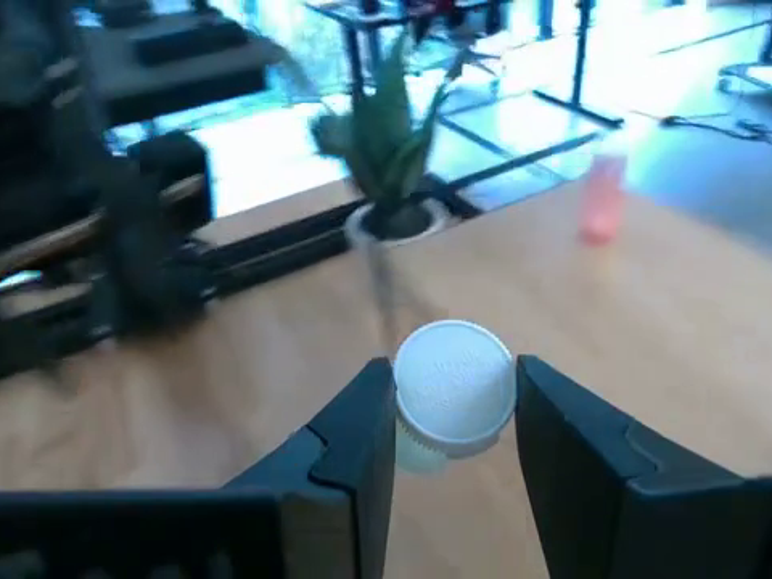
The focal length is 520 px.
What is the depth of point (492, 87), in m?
3.39
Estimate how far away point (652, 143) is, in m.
2.63
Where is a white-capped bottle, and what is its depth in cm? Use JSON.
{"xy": [449, 386], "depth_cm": 10.2}
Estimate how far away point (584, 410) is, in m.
0.08
